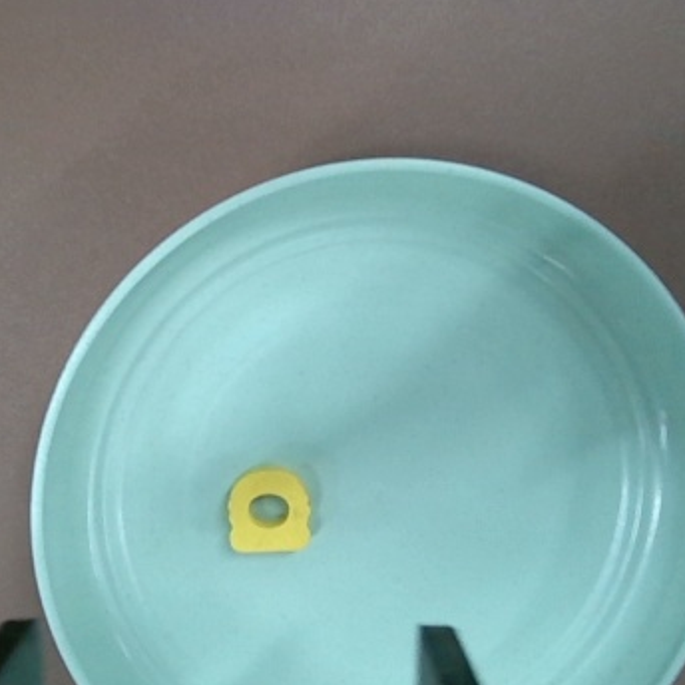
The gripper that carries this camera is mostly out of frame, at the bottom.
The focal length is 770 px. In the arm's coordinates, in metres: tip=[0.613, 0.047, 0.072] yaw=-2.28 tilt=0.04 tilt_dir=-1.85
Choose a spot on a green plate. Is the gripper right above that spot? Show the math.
Green plate: pixel (415, 335)
Going straight down, the gripper lands at: (238, 553)
Gap right in the image ≈ 0.053 m
Gap up in the image ≈ 0.064 m
Image right, in the arm's axes = (cos(yaw), sin(yaw)) = (cos(-2.28), sin(-2.28)) = (-0.651, -0.759)
Image up, in the arm's axes = (-sin(yaw), cos(yaw)) = (0.759, -0.651)
Move = gap right × image right + gap up × image up = 0.053 × (-0.651, -0.759) + 0.064 × (0.759, -0.651) = (0.014, -0.082) m
New position = tip + move = (0.613, 0.047) + (0.014, -0.082) = (0.627, -0.035) m
Distance to move = √(0.014² + (-0.082)²) = 0.083 m
Lined up (within 0.02 m)? 0.083 ≥ 0.02, so no
